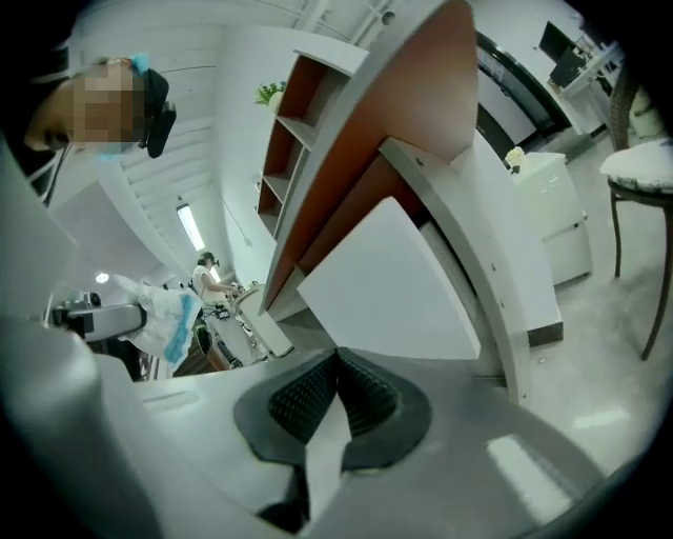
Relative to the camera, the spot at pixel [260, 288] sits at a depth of 163cm.
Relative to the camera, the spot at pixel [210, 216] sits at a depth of 241cm.
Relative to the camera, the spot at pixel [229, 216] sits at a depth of 193cm.
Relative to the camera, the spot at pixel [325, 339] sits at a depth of 83cm.
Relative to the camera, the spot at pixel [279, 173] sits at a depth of 74cm.
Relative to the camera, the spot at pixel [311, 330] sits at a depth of 81cm.
